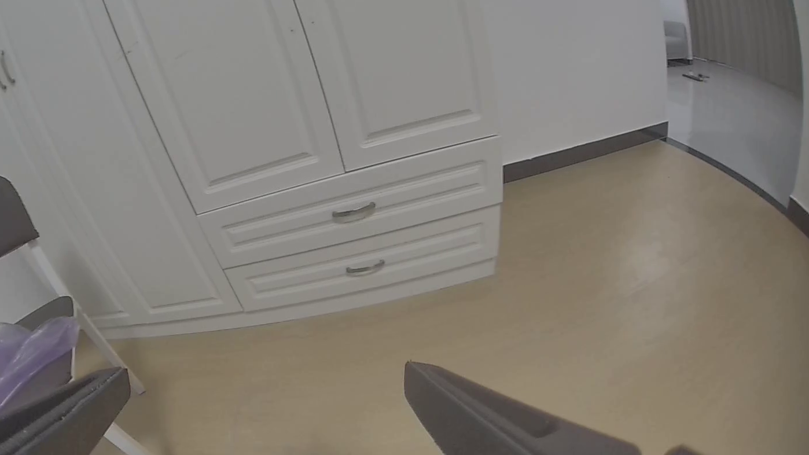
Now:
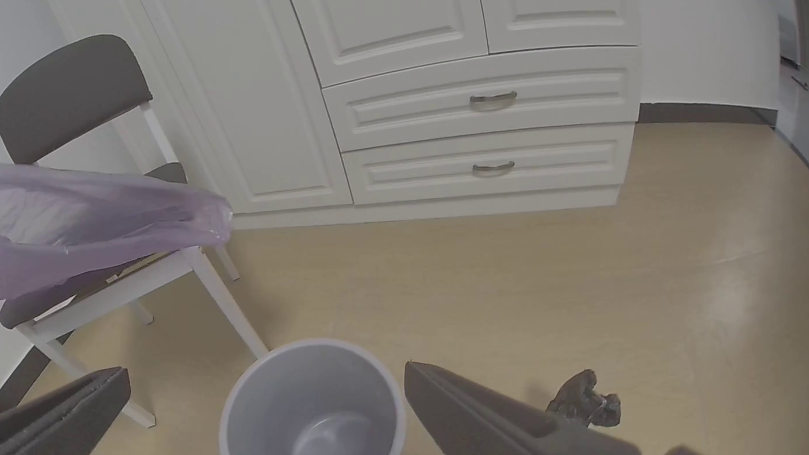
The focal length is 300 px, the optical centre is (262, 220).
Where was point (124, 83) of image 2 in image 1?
[9, 225]
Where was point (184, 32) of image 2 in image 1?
[69, 162]
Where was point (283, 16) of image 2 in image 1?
[155, 151]
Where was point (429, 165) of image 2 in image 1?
[305, 272]
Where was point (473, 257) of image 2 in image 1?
[357, 352]
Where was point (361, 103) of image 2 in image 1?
[234, 227]
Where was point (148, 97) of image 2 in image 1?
[35, 235]
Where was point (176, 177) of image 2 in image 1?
[63, 312]
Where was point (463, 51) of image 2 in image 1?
[321, 173]
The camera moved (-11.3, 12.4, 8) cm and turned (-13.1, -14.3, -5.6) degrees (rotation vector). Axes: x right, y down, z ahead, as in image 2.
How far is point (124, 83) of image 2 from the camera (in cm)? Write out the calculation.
In image 1: (9, 225)
Lens distortion: too large to triangulate
Estimated depth ≈ 61.3 cm
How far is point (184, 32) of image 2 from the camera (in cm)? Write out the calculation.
In image 1: (69, 162)
Lens distortion: too large to triangulate
Estimated depth ≈ 72.9 cm
